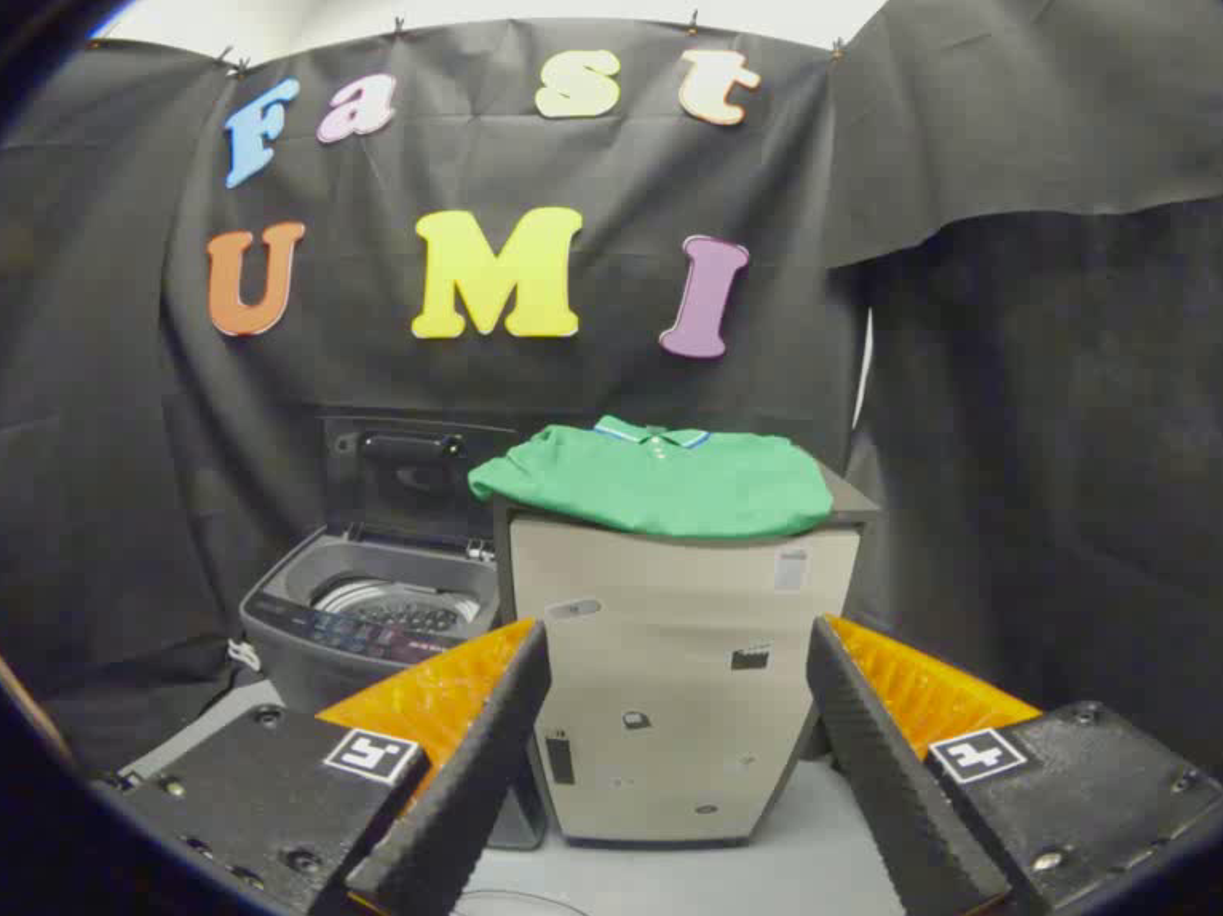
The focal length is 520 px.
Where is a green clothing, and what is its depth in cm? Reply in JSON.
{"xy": [696, 485], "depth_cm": 52.6}
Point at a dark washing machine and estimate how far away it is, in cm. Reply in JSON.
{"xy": [377, 592], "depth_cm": 68.3}
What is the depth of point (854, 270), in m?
0.983
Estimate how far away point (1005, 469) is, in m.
0.647
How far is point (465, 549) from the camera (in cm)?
74.4
